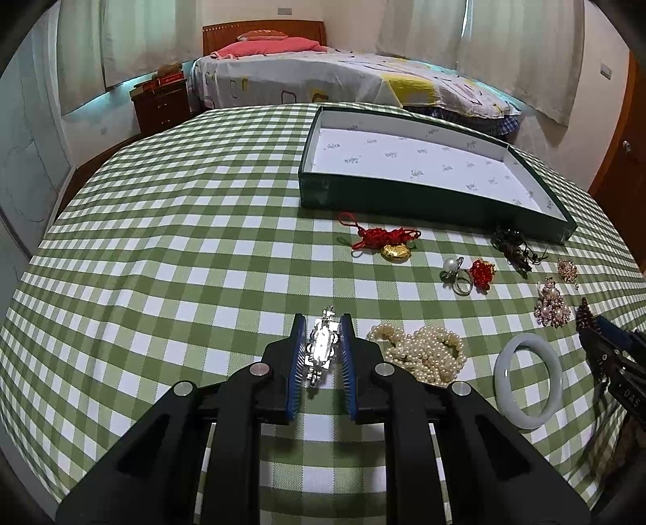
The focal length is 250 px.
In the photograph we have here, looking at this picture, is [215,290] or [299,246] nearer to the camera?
[215,290]

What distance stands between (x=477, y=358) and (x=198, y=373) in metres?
0.169

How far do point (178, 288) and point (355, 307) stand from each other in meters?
0.121

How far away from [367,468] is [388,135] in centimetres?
38.6

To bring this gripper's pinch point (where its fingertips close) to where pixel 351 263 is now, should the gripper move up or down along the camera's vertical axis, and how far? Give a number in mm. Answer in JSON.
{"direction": "up", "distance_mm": 33}

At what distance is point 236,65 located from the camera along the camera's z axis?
95.9cm

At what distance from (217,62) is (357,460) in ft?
6.323

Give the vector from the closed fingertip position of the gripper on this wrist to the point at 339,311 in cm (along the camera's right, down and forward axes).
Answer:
(1.0, -0.4, 1.8)

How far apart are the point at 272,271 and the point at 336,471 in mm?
129

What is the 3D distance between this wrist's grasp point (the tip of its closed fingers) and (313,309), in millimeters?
20

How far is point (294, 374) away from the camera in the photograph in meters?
0.075

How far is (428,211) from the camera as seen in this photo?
199 millimetres

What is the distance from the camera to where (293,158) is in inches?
10.65

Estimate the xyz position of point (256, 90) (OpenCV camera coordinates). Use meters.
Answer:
(-0.295, -0.754, 0.887)

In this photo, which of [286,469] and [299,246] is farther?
[299,246]

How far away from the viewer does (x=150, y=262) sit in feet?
0.537

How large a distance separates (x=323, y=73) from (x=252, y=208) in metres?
0.638

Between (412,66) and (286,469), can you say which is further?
(412,66)

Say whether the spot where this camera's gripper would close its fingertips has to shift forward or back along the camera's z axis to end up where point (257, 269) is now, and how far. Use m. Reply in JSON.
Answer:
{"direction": "forward", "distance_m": 0.035}

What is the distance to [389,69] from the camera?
0.607 meters

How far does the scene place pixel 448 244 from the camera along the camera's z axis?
0.627ft

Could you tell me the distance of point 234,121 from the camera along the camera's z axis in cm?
36.6

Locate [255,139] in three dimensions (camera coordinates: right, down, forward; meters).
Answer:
(-0.094, -0.168, 0.309)

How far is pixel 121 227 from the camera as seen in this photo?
0.192 metres

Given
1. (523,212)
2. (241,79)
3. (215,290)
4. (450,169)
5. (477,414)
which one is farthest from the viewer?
(241,79)

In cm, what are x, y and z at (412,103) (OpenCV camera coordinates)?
(24.6, -43.2, 55.5)

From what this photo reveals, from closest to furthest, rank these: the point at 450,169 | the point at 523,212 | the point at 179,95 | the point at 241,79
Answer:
the point at 523,212, the point at 450,169, the point at 241,79, the point at 179,95
